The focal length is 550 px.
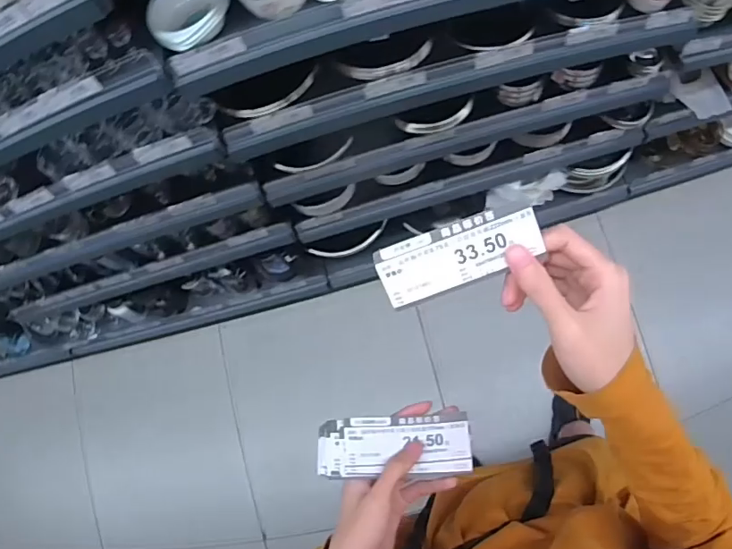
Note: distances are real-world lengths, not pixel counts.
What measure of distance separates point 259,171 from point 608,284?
32.54 inches

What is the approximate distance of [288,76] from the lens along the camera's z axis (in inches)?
34.20

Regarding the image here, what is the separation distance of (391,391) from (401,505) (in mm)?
1129

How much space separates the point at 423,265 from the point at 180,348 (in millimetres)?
1492

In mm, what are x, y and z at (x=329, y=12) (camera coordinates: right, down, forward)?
(-50, -340, 658)

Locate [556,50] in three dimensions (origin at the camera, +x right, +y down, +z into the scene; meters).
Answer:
(0.320, -0.373, 0.827)

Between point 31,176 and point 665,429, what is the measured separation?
3.610 ft

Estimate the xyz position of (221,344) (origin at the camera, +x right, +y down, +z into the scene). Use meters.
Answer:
(-0.444, 0.220, 1.648)

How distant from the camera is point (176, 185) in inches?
42.18

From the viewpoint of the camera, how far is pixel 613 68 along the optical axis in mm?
988

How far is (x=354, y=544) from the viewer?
0.38 meters

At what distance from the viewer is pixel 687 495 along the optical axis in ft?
1.06

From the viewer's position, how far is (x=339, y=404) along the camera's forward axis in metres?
1.54

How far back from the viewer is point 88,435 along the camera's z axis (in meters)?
1.67

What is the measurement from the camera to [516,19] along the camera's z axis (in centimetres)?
85.3

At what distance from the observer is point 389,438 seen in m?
0.42

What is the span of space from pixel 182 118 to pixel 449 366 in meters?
1.04
